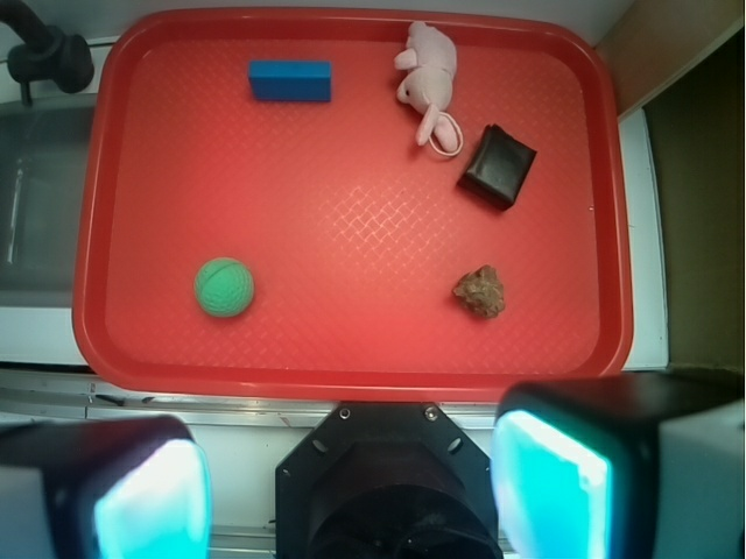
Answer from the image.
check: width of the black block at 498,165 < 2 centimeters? No
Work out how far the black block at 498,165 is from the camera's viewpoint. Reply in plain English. The estimated depth of the black block at 498,165 from the camera is 27.4 centimeters.
